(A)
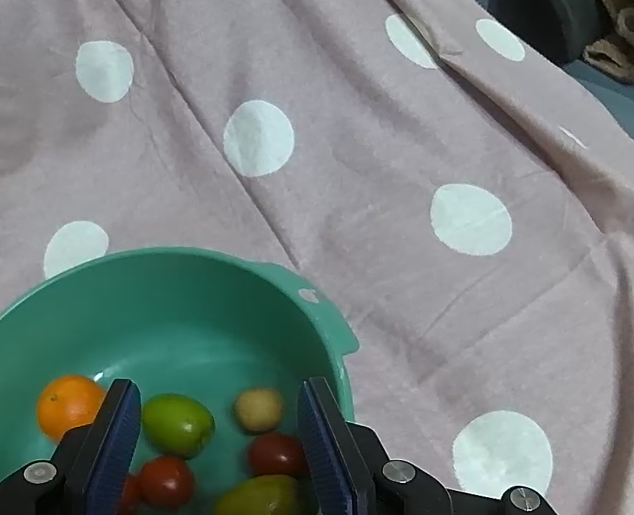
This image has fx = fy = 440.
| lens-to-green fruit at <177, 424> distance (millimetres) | 201 |
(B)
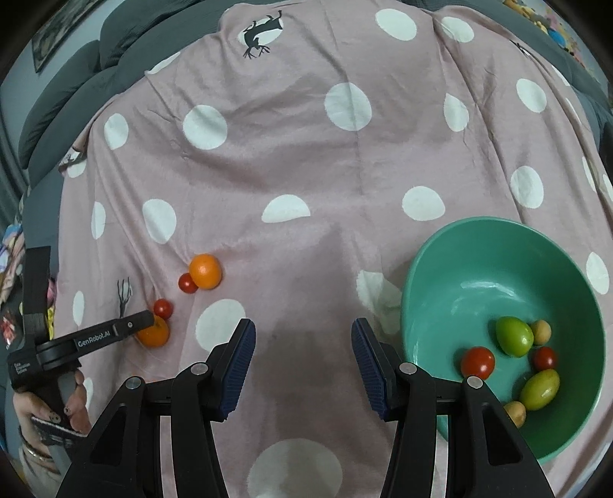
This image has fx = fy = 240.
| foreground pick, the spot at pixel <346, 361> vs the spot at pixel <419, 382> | spot at pixel <419, 382> |
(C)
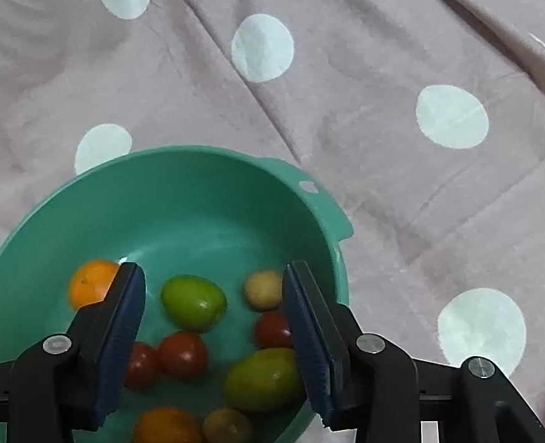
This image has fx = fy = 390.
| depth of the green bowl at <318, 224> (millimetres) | 181 |
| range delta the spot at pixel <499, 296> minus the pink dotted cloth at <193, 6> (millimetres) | -121 |
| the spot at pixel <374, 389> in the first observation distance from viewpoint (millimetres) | 266 |
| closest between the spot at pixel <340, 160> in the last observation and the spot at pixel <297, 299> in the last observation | spot at pixel <297, 299> in the last observation |
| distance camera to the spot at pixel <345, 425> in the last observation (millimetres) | 74 |
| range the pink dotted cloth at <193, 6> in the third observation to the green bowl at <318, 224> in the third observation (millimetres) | 298 |
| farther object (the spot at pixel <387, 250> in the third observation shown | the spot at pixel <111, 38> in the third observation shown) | spot at pixel <111, 38> in the third observation shown |
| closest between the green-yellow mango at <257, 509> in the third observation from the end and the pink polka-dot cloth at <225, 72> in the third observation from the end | green-yellow mango |
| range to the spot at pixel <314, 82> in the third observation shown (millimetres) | 340 |
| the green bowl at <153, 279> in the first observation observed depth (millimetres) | 235 |
